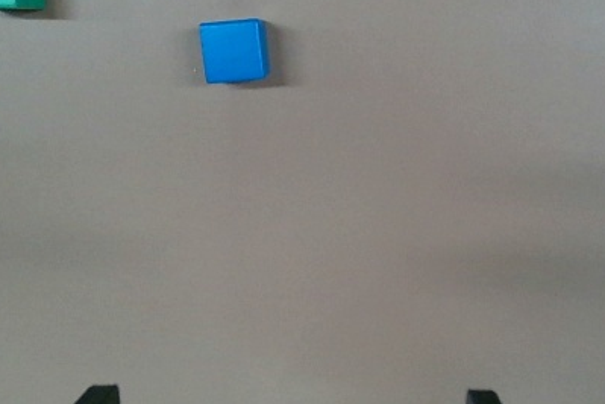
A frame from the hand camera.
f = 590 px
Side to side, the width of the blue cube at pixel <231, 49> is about 5.6 cm.
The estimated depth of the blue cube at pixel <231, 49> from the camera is 48.1 cm.
